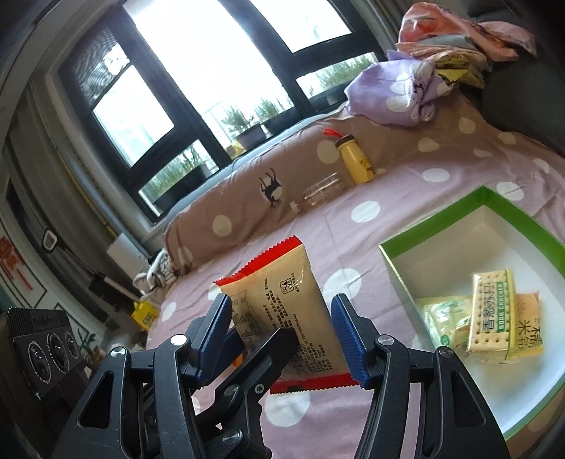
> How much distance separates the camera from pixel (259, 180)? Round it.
Its depth is about 63 cm.
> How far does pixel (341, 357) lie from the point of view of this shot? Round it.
About 11 cm from the camera.
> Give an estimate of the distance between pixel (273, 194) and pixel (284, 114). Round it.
About 80 cm.
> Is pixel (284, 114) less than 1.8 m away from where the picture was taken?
yes
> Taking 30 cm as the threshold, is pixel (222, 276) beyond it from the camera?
yes
